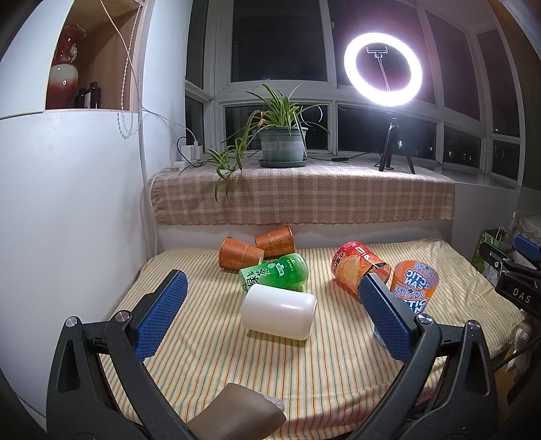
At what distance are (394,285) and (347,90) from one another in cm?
122.8

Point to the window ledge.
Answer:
(304, 195)

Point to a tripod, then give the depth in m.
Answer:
(383,71), 0.468 m

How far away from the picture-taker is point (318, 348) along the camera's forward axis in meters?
0.250

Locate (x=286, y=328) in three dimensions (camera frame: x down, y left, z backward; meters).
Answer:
(0.152, -0.020, -0.247)

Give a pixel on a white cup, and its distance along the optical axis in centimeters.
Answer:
(279, 311), 25.5 centimeters

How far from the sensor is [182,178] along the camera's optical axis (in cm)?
50.7

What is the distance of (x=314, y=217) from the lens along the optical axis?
1.727 feet

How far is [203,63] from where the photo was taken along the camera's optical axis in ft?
3.153

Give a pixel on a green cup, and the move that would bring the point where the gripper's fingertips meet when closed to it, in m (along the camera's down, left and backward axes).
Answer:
[275,275], offset (0.070, -0.008, -0.218)

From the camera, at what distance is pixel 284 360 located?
23.5cm

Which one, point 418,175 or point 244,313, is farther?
point 418,175

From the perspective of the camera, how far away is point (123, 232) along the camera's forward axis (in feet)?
1.366

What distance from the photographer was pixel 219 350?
0.249 metres

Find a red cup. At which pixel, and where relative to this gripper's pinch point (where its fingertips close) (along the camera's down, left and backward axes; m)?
[358,265], offset (0.054, -0.152, -0.201)

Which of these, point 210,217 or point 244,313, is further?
point 210,217

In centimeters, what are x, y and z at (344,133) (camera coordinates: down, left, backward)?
(-49.9, -45.0, -116.3)

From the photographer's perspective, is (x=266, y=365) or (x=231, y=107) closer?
(x=266, y=365)

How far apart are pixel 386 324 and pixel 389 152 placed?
59.6cm

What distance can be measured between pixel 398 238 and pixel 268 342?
49.0 centimetres

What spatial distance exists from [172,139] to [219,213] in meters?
0.359

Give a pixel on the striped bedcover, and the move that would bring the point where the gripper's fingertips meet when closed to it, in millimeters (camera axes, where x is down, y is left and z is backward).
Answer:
[216,345], offset (159, 81, -126)

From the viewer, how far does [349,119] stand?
113.2 cm
